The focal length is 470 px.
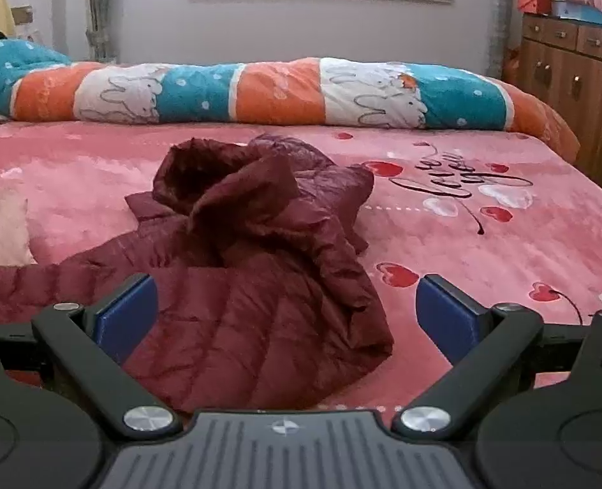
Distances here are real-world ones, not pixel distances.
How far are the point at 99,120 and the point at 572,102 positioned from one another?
1.760 m

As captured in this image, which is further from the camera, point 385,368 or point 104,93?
point 104,93

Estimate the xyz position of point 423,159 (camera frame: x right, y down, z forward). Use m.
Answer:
(0.254, -0.173, 0.961)

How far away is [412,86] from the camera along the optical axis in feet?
3.921

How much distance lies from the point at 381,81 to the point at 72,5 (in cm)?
201.6

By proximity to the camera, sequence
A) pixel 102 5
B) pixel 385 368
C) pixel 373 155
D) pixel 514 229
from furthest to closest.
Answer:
1. pixel 102 5
2. pixel 373 155
3. pixel 514 229
4. pixel 385 368

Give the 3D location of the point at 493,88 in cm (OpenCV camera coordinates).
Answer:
(53.0, -42.1, 119.5)

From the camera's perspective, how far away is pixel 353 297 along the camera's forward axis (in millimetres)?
415

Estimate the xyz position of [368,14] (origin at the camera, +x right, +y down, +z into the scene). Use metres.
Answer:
(0.354, -1.194, 2.282)

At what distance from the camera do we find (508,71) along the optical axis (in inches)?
87.79

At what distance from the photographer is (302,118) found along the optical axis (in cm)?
119.3

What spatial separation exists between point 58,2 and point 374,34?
69.96 inches

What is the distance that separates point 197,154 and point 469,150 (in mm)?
704

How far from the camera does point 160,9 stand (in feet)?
7.619

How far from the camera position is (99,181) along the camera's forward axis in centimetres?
86.5

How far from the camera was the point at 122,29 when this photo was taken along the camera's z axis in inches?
93.31

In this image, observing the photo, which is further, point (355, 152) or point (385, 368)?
point (355, 152)

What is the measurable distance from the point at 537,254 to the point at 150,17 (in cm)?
242.1

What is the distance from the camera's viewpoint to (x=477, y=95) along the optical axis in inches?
46.09

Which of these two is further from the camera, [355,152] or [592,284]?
[355,152]

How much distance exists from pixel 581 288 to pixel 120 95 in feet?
3.850

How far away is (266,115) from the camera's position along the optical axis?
1198mm

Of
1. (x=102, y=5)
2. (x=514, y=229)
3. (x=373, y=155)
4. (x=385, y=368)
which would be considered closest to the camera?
(x=385, y=368)
